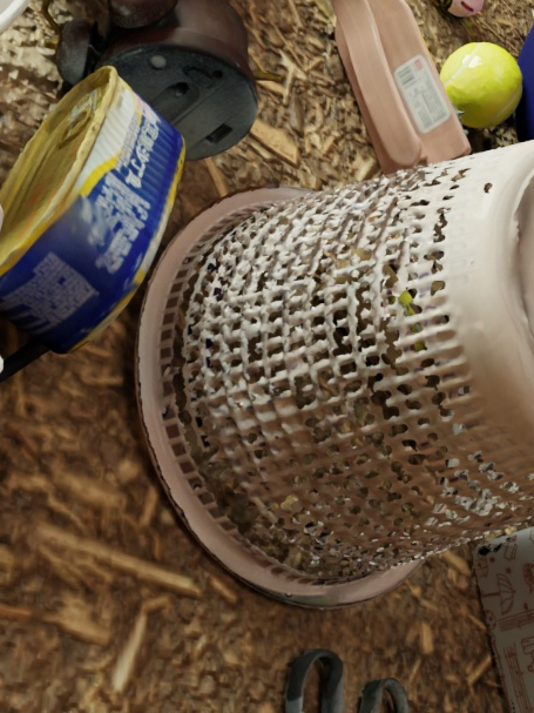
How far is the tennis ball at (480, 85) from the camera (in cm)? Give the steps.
Edge pixels: (480, 41), (480, 129)
Actual size ≈ 6.8 cm
Size in pixels = 129 − 41 = 88 px
Focal length ≈ 1080 px
Depth = focal length × actual size ÷ size in pixels = 1080 × 6.8 ÷ 88 = 83.5 cm
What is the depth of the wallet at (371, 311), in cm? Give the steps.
Edge pixels: (381, 207), (381, 414)
Actual size ≈ 12.9 cm
Size in pixels = 414 − 207 = 207 px
Depth = focal length × actual size ÷ size in pixels = 1080 × 12.9 ÷ 207 = 67.3 cm
